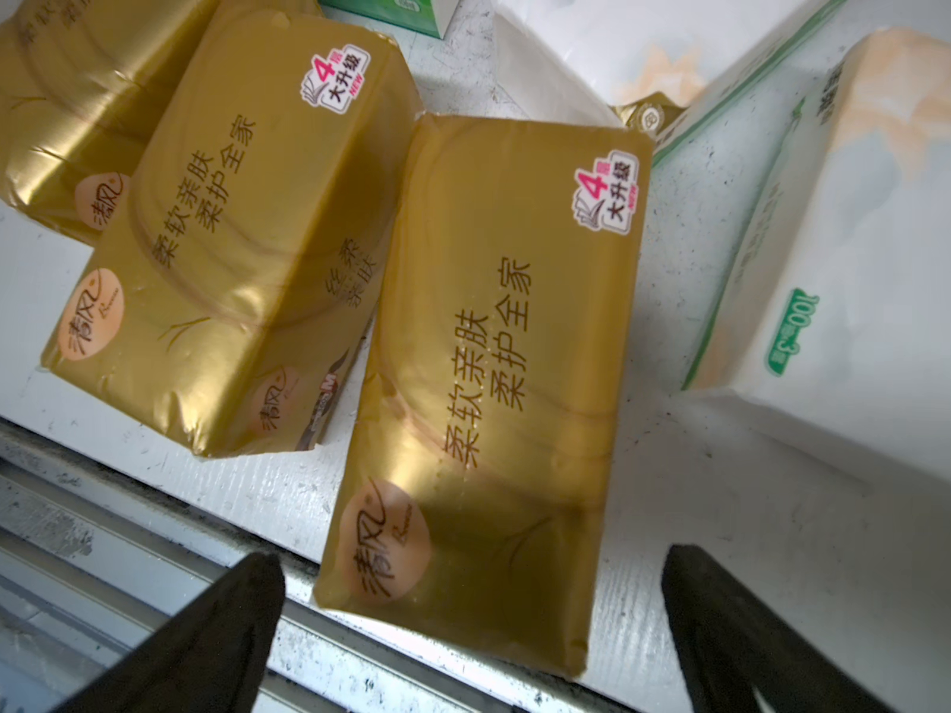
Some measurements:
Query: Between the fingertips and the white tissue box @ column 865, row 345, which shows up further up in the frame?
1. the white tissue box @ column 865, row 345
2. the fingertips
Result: 1
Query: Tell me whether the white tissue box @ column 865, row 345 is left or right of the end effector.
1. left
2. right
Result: 2
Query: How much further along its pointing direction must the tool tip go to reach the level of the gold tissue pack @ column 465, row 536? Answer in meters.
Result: 0.015 m
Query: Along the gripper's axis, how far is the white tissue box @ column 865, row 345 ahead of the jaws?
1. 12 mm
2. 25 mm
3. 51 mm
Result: 3
